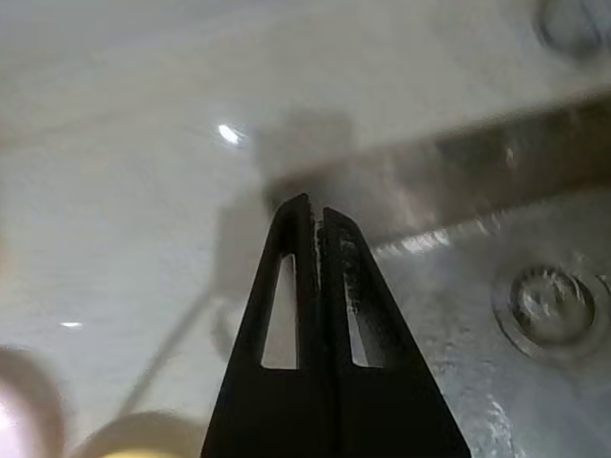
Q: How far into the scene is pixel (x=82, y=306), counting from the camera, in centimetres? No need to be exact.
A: Close to 35 cm.
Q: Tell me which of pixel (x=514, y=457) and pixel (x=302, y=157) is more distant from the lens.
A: It's pixel (x=514, y=457).
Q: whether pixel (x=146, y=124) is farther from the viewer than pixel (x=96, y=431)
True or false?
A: True
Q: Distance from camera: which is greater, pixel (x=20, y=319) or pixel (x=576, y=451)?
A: I think pixel (x=576, y=451).
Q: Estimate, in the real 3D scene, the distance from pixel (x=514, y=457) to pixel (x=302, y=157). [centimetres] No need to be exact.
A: That's roughly 34 cm.
